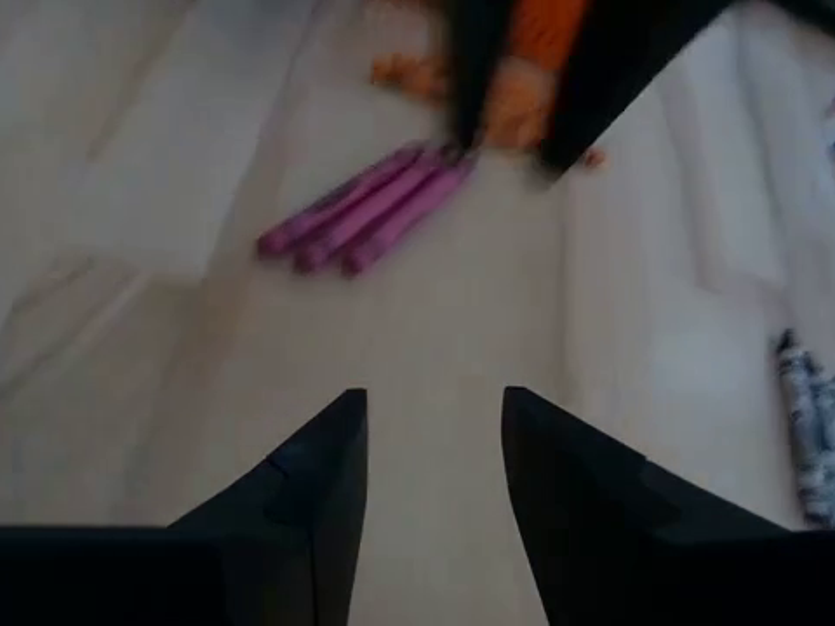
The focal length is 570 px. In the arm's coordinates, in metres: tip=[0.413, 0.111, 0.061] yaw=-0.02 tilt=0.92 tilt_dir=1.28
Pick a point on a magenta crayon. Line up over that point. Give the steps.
Magenta crayon: at (367, 181)
Where the gripper would land: (332, 490)
Gap right in the picture ~ 0.007 m
Gap up in the picture ~ 0.114 m
Picture right, in the arm's axes = (cos(yaw), sin(yaw)) = (cos(-0.02), sin(-0.02)) = (1.000, -0.020)
Picture up, in the arm's axes = (-sin(yaw), cos(yaw)) = (0.020, 1.000)
Move = gap right * picture right + gap up * picture up = 0.007 * (1.000, -0.020) + 0.114 * (0.020, 1.000) = (0.009, 0.114) m
Target = tip + move = (0.413, 0.111) + (0.009, 0.114) = (0.422, 0.225) m
Distance to move = sqrt(0.009**2 + 0.114**2) = 0.114 m
Lined up to begin with (within 0.02 m)? 0.114 >= 0.02, so no
